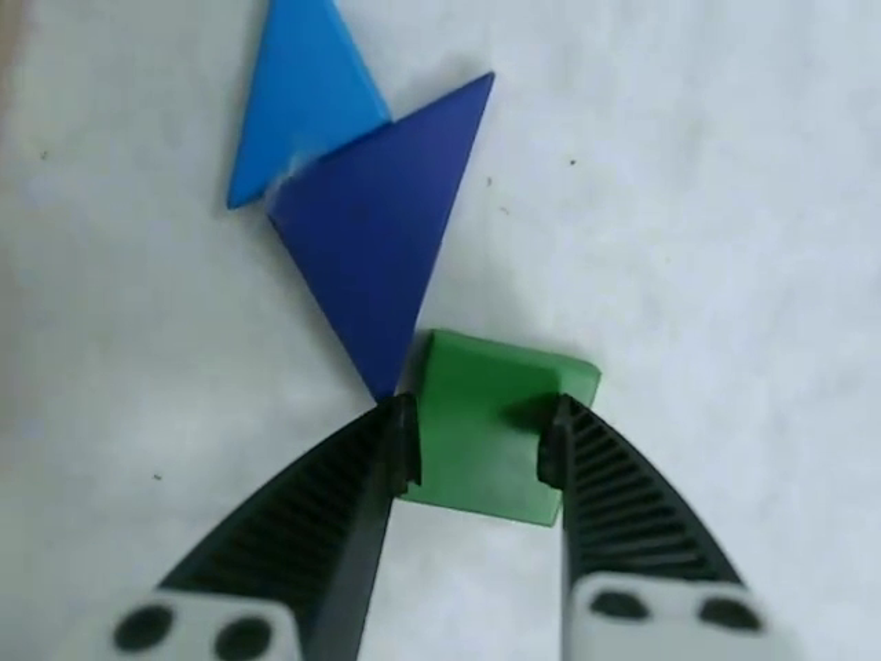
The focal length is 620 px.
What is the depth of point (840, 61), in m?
0.11
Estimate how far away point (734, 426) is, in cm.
13.0
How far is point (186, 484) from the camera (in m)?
0.14
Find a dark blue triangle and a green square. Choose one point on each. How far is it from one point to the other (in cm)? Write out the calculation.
Dark blue triangle: pixel (373, 222), depth ≈ 11.4 cm
Green square: pixel (482, 462), depth ≈ 12.7 cm
Gap in the image plane ≈ 5.1 cm
Depth gap = 12.7 − 11.4 = 1.3 cm
Distance = √(gap in the image plane² + depth gap²) = √(5.1² + 1.3²) = 5.3 cm
